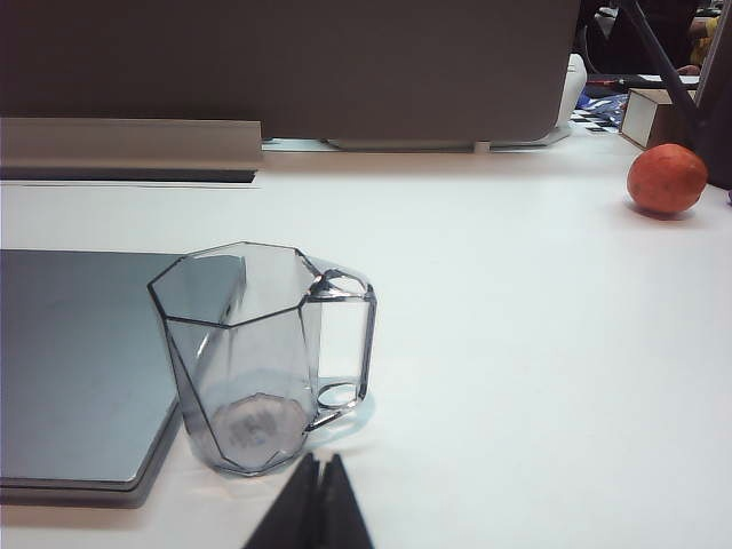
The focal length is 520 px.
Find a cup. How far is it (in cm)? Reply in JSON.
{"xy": [254, 353], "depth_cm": 23.3}
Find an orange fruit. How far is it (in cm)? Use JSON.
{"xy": [666, 178], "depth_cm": 56.7}
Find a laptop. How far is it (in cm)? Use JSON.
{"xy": [80, 366], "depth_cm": 31.8}
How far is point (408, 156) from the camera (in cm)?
77.6
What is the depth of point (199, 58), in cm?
69.3
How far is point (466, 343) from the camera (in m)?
0.379
